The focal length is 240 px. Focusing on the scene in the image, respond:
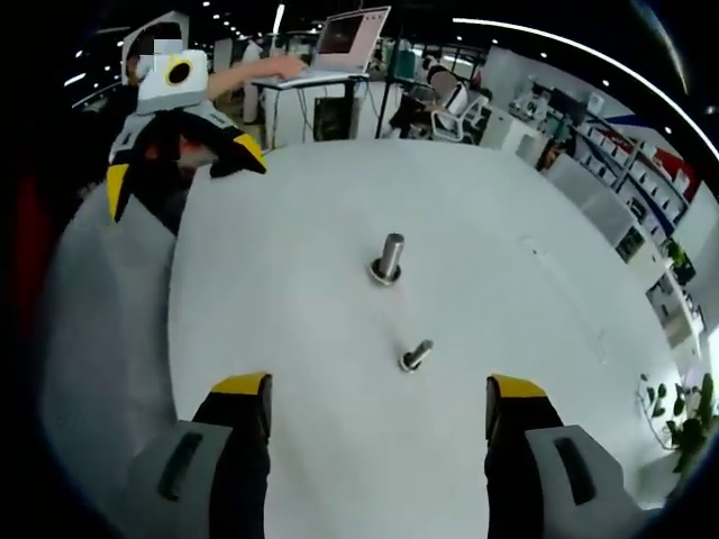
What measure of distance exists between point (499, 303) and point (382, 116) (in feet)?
6.725

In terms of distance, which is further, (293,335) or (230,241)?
(230,241)

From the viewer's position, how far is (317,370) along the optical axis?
0.208 meters

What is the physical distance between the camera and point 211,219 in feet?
1.035

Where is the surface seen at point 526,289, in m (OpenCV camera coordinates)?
(0.245, 0.024, 0.315)

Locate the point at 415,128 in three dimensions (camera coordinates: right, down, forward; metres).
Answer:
(0.429, -1.376, 1.925)

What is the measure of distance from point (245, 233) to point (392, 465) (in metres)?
0.335

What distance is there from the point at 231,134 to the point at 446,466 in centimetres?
37.4

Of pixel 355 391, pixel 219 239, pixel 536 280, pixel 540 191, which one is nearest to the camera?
pixel 355 391

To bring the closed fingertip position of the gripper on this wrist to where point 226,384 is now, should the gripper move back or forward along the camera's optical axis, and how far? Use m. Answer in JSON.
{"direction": "back", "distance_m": 0.054}

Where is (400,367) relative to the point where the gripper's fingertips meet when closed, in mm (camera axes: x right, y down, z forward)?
(26, 30, 95)

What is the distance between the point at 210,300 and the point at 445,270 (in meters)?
0.301

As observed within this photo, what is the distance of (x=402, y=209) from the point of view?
15.13 inches

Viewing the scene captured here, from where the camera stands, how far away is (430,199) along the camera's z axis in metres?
0.422

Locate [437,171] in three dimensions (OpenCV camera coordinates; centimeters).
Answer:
(16.0, -24.2, 50.8)

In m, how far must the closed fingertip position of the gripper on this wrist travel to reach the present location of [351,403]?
0.089

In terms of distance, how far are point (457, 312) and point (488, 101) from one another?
11.737ft

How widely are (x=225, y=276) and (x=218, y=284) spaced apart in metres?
0.014

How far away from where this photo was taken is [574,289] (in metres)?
0.335

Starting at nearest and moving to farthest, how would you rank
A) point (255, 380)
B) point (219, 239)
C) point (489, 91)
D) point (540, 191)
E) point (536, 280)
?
point (255, 380)
point (219, 239)
point (536, 280)
point (540, 191)
point (489, 91)

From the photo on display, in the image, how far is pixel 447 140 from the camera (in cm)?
192.9

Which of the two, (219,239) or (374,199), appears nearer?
(219,239)

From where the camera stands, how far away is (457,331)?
25.4cm

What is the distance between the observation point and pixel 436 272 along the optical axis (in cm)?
30.6

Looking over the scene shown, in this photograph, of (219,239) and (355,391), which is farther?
(219,239)

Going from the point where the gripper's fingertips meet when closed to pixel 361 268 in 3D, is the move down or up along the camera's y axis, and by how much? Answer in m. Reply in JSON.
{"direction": "up", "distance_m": 0.068}

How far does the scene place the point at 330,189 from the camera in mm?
397
